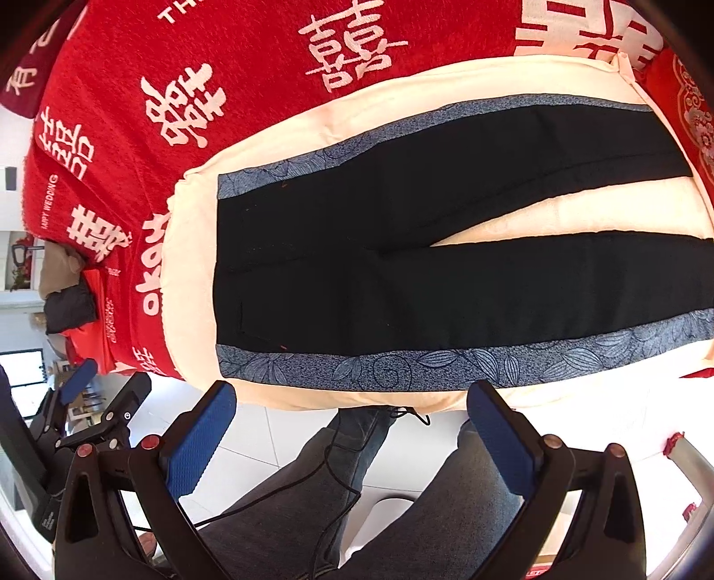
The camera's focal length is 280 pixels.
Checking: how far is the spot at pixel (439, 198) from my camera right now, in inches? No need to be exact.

Depth: 12 in.

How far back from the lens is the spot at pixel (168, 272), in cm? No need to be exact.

Maybe 54 cm.

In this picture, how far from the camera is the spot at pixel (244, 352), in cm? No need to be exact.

Roughly 40 cm from the viewpoint.

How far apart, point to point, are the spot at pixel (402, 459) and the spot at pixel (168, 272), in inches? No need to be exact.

That's roughly 37 in.

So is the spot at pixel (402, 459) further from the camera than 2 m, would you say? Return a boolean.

False

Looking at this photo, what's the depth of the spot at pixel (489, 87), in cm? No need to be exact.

The spot at pixel (489, 87) sits about 27 cm away.

